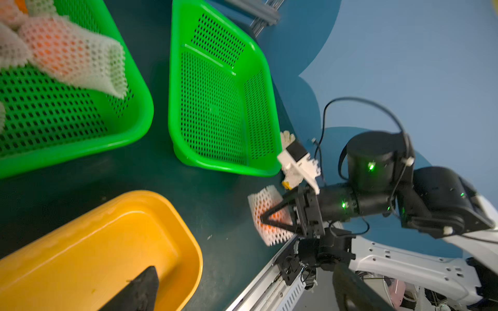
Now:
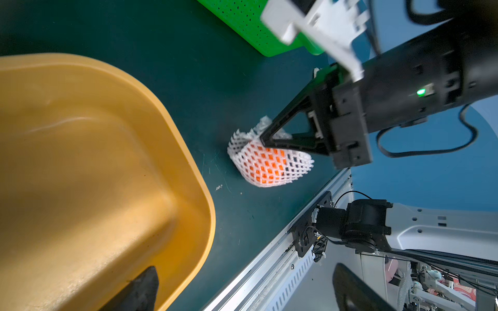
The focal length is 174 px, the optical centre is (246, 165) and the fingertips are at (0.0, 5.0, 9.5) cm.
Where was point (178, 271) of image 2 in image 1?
[182, 294]
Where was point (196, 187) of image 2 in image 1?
[188, 240]
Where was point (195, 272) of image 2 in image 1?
[191, 294]
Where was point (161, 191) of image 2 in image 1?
[170, 246]
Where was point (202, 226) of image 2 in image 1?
[195, 264]
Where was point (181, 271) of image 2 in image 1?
[184, 293]
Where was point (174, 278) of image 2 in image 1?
[180, 298]
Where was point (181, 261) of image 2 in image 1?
[184, 288]
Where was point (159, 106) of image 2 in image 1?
[167, 203]
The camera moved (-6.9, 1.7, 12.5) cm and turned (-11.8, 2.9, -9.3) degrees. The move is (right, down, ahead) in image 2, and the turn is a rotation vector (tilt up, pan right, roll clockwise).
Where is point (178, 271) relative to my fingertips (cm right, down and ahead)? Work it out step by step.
Match in image 1: (182, 294)
Lens distortion: small, but non-square pixels can throw off triangulation
Estimated depth: about 15.3 cm
Right of the camera: about -5.9 cm
Down from the camera: about 8.7 cm
Offset = (right, down, depth) - fingertips = (-5.9, 8.7, 15.3) - (0.0, 5.0, 9.5) = (-5.9, 3.7, 5.8) cm
Between the fingers? no
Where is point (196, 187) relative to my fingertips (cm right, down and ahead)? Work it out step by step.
Match in image 1: (188, 240)
Lens distortion: small, but non-square pixels can throw off triangulation
Estimated depth: about 15.7 cm
Right of the camera = (x - centre x) * depth / focal length = (196 - 246) * 15.7 / 174 = -4.5 cm
Down from the camera = (y - centre y) * depth / focal length = (187 - 165) * 15.7 / 174 = 2.0 cm
Offset = (right, down, depth) - fingertips = (-4.5, 2.0, 15.7) - (0.0, 5.0, 9.5) = (-4.5, -3.0, 6.2) cm
Between the fingers? no
